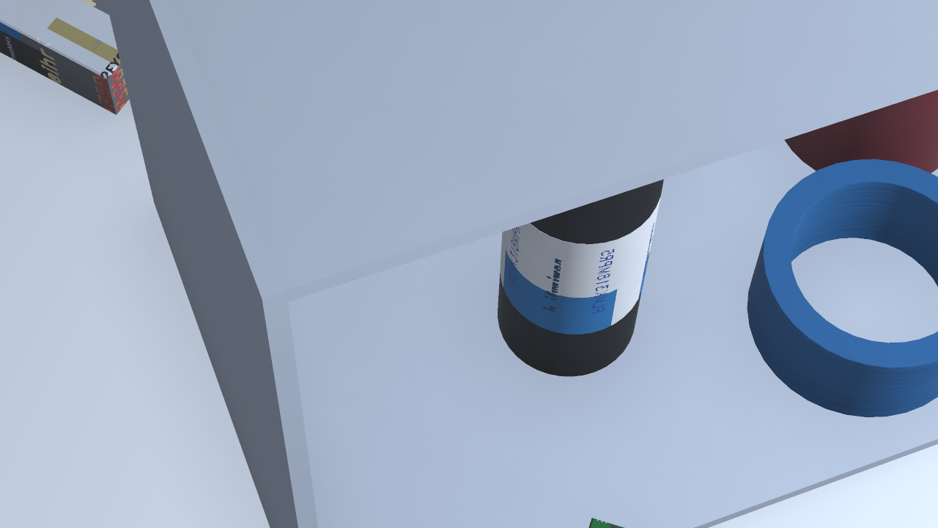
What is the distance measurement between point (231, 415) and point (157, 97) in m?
0.210

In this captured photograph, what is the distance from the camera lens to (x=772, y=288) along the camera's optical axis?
2.678 feet

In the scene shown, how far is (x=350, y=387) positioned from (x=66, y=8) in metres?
0.224

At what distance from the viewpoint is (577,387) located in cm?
84.6

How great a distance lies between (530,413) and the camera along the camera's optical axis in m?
0.840

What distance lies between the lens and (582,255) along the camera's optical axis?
75.5 centimetres

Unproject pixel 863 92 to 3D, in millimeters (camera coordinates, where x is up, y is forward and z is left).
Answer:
(47, 550, -109)

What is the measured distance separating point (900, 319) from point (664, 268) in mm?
105

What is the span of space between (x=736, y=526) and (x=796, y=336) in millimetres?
83

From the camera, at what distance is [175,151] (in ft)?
2.141

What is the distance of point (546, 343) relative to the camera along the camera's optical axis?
2.708 ft

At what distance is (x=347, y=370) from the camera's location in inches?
33.39

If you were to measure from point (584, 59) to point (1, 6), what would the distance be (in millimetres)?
435

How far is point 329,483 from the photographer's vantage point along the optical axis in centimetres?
82.3

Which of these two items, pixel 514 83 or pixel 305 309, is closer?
pixel 514 83

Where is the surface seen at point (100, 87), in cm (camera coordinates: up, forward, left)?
(8.0, 90.1, 16.7)

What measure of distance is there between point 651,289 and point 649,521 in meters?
0.108

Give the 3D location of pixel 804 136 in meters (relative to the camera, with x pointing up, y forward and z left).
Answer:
(0.057, 0.889, -0.150)

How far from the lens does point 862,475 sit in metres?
0.836

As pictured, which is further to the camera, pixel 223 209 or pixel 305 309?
pixel 305 309

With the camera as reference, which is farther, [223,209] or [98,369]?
[98,369]
